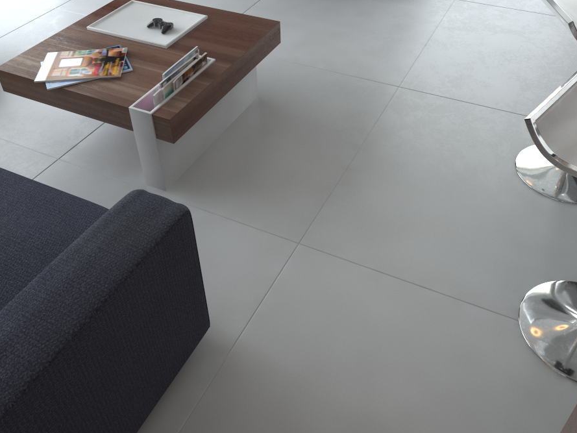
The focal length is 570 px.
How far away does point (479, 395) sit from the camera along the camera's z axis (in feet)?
5.03

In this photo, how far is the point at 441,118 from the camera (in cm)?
241

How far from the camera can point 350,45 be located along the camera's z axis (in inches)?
114

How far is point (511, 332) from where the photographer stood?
65.5 inches

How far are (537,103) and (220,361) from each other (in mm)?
1781

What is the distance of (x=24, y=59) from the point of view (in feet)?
7.09

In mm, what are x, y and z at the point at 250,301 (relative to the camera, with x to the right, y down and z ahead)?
(-113, 252, 1756)

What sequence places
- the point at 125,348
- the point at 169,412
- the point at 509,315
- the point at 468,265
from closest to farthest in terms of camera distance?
the point at 125,348 → the point at 169,412 → the point at 509,315 → the point at 468,265

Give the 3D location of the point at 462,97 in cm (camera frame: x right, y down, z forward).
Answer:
(78, -53, 253)

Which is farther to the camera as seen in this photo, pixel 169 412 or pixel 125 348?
pixel 169 412

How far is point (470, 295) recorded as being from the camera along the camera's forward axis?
1757 millimetres

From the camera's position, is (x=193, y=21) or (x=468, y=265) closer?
(x=468, y=265)

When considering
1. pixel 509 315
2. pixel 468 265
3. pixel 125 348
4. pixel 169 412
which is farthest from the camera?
pixel 468 265

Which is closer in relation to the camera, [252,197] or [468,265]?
[468,265]

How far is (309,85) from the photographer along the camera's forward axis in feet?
8.61

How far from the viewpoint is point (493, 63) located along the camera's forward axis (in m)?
2.74

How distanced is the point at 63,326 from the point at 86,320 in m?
0.04

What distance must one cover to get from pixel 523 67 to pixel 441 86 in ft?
1.51

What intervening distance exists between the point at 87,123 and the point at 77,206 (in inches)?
36.6

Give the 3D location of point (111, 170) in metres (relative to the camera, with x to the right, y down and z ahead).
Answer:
(-0.68, -0.18, 2.21)

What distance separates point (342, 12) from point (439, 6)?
0.57 m

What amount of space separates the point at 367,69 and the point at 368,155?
67cm

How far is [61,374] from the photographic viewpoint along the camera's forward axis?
3.59 ft
